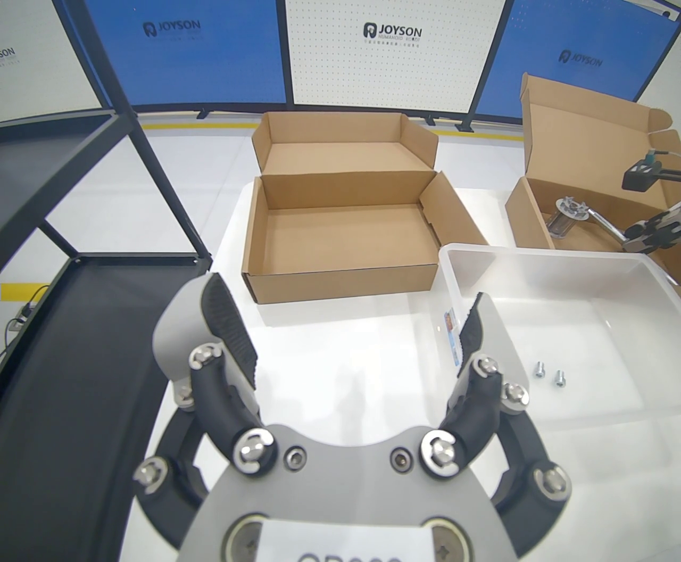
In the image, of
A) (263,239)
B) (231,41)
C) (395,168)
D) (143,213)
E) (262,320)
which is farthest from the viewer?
(231,41)

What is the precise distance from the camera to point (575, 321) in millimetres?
351

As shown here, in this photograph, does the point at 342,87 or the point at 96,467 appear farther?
the point at 342,87

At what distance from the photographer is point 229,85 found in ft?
5.794

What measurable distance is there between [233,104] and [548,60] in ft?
7.463

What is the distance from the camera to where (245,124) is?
1.973m

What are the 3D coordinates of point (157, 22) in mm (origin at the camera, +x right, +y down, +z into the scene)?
(-1174, -1700, 1486)

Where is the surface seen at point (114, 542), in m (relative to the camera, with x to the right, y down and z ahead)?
(-0.297, 0.348, 0.295)

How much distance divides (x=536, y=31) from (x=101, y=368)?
8.944 feet

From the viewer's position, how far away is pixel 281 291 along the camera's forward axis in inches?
12.87

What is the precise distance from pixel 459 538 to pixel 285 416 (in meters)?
0.249

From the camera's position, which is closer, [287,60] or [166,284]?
[166,284]

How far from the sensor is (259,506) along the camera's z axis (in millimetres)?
55

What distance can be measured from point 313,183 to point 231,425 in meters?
0.418

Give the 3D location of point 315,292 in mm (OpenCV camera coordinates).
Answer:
(-28, 14, 339)

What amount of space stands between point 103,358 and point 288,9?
78.19 inches

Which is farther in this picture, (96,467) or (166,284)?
(166,284)

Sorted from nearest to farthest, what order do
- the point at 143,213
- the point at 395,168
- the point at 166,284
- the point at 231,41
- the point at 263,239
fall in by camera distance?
the point at 263,239, the point at 395,168, the point at 166,284, the point at 143,213, the point at 231,41

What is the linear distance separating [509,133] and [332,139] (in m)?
2.229

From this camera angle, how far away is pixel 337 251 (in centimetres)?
40.7

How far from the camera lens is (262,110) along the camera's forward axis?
1.875m

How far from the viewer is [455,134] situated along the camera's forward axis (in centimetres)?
193.4

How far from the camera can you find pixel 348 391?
11.25 inches
